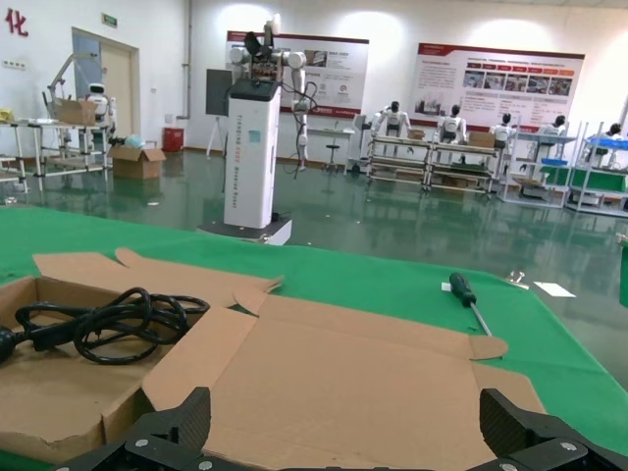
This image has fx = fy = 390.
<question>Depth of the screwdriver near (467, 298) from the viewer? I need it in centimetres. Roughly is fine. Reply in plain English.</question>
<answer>The range from the camera to the screwdriver near (467, 298) is 62 cm.</answer>
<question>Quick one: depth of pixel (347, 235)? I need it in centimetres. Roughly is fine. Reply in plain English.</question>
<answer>The camera sees pixel (347, 235) at a depth of 366 cm.</answer>
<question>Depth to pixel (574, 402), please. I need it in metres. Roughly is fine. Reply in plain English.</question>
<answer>In this image, the depth of pixel (574, 402) is roughly 0.42 m.</answer>
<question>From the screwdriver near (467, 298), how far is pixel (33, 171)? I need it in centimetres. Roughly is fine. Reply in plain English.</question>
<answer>The distance of the screwdriver near (467, 298) from pixel (33, 171) is about 514 cm.</answer>
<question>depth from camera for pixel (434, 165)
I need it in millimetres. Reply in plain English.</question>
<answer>From the lens, pixel (434, 165) is about 6065 mm away.</answer>
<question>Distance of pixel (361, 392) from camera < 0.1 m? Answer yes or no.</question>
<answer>no</answer>
